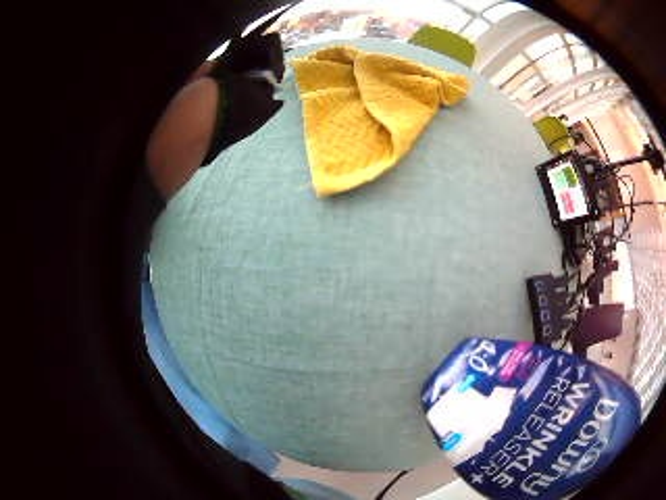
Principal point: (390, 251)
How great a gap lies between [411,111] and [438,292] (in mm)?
196

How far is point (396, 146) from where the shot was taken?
0.130 meters

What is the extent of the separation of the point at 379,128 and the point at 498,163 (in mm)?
179

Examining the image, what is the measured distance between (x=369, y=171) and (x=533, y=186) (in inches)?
11.22

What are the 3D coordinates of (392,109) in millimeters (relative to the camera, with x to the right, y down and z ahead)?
(2, -154, 142)

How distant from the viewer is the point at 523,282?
170mm

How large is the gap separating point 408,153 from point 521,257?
0.604 ft

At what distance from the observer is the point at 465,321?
0.146m

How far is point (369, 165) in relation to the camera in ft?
0.440

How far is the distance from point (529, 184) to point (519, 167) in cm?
3.4

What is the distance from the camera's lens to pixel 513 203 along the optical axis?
0.188 m

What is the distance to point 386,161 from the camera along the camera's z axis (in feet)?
0.442

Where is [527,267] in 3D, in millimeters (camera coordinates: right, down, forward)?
(178, 20, 175)

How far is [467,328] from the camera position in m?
0.146

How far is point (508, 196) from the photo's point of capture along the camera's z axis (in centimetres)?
18.8

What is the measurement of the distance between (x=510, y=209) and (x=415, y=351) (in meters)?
0.205

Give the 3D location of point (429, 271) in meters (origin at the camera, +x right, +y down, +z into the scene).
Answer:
(0.034, 0.017, 0.144)

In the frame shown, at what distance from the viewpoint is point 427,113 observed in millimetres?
159
